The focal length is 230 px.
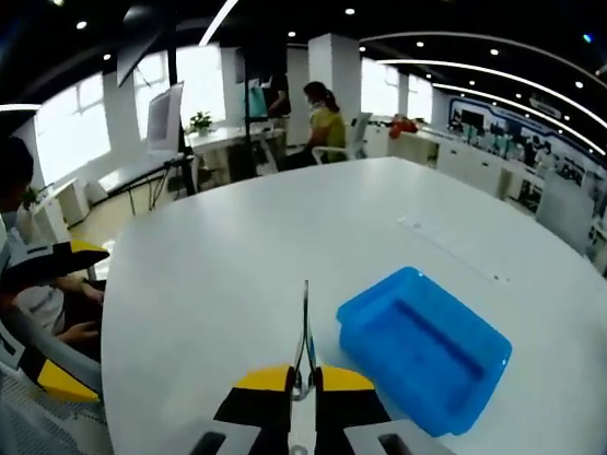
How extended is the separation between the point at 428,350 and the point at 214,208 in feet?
1.711

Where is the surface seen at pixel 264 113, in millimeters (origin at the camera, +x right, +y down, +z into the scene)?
(-290, -867, 1574)

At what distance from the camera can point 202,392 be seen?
0.558 feet

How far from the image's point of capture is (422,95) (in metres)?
5.033

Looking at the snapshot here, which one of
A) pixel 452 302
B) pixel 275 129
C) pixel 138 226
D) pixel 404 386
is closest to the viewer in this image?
pixel 404 386

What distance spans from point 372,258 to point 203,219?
368 millimetres

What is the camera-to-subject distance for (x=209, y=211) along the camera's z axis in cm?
52.4

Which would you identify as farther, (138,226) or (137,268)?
(138,226)

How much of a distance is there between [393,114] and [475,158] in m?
4.086

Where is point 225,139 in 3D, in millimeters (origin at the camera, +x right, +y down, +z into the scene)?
(-664, -778, 1830)

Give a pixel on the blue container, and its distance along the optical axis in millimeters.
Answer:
[425, 347], 210 millimeters

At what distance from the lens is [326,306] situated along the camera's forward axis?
275mm

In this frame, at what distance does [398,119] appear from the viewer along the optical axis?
275.6 centimetres

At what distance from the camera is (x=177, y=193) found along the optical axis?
1876 millimetres

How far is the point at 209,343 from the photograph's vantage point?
223 mm

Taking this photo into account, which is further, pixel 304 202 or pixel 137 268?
pixel 304 202

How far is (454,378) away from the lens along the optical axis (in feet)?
0.551

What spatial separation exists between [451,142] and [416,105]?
13.296ft

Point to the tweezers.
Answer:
(305, 324)
